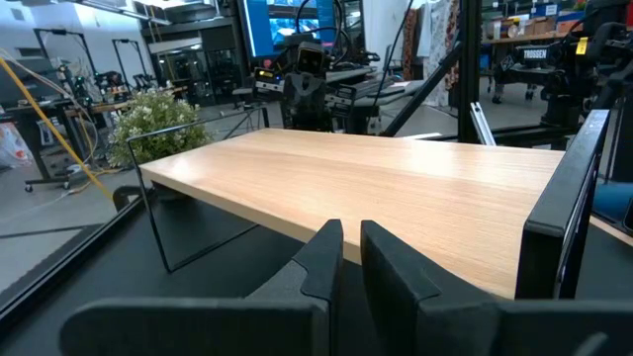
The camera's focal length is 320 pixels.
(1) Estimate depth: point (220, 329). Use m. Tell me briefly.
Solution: The camera is 0.04 m from point (220, 329).
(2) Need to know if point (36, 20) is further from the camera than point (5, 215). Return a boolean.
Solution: true
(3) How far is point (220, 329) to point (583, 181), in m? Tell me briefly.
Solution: Just about 0.14 m.
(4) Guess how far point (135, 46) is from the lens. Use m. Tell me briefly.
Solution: It's roughly 4.16 m from the lens.
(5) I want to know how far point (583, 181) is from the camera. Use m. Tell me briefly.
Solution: Estimated at 0.12 m.
